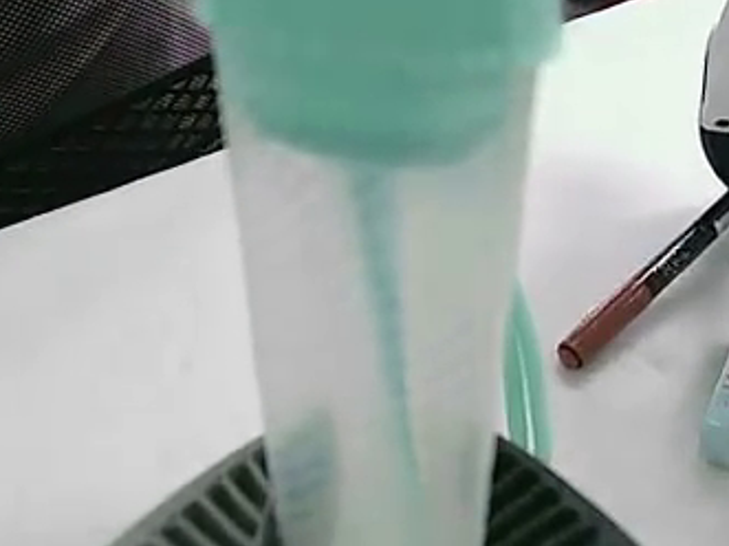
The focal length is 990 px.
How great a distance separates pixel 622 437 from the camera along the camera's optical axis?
0.322 m

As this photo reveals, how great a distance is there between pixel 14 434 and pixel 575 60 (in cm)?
34.9

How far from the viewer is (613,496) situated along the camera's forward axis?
0.997 feet

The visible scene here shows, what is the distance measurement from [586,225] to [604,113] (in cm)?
10.0

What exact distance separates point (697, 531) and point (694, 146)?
0.222 metres

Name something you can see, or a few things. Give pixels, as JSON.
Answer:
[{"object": "pouch", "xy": [384, 130]}]

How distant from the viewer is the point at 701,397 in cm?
33.0

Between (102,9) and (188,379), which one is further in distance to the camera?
(102,9)

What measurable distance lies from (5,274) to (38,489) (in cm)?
14.0

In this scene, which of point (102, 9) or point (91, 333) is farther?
point (102, 9)

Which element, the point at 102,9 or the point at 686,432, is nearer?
the point at 686,432

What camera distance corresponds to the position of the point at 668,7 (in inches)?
23.11

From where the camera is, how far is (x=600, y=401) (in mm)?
336

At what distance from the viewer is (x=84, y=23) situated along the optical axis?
708 millimetres

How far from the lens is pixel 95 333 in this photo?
407 millimetres

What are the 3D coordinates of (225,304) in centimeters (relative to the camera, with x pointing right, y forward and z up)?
(-5.7, 41.1, -1.3)

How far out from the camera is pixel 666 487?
0.993 feet

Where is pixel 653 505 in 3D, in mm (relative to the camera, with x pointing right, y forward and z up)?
(87, 299, -70)
